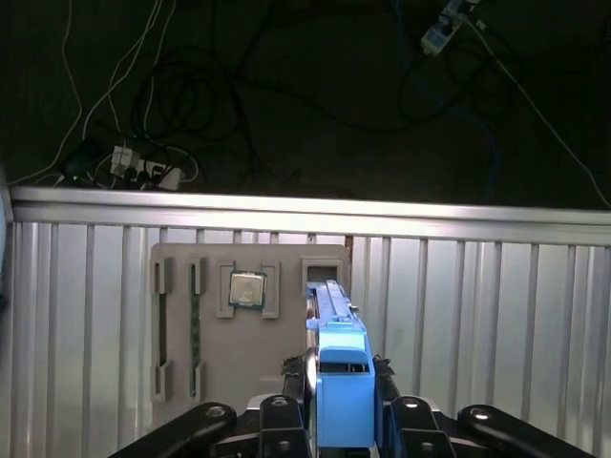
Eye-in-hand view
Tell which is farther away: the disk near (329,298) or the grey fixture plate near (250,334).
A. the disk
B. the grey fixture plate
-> B. the grey fixture plate
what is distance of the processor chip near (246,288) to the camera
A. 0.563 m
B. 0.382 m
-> B. 0.382 m
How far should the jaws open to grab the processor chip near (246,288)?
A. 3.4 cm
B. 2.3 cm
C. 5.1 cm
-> A. 3.4 cm
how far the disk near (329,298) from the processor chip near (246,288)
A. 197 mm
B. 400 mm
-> A. 197 mm
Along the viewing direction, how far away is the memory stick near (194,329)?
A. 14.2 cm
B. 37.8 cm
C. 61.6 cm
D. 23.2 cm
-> B. 37.8 cm
